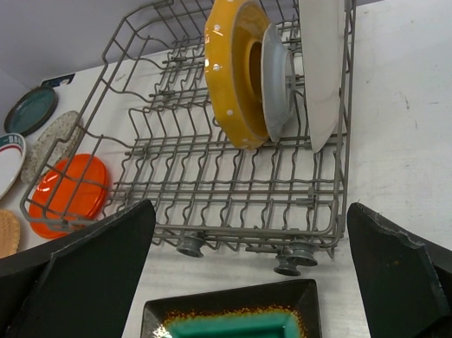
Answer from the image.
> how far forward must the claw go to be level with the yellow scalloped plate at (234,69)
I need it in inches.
9.0 in
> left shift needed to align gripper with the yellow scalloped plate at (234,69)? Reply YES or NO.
YES
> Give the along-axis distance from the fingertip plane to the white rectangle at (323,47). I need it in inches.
8.4 in
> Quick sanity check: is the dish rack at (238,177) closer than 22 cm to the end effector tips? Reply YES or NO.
NO
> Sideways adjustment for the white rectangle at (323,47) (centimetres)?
Right by 6.0 cm
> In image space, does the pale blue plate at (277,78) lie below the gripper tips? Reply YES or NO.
NO
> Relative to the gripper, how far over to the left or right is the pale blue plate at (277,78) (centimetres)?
Right by 2.0 cm
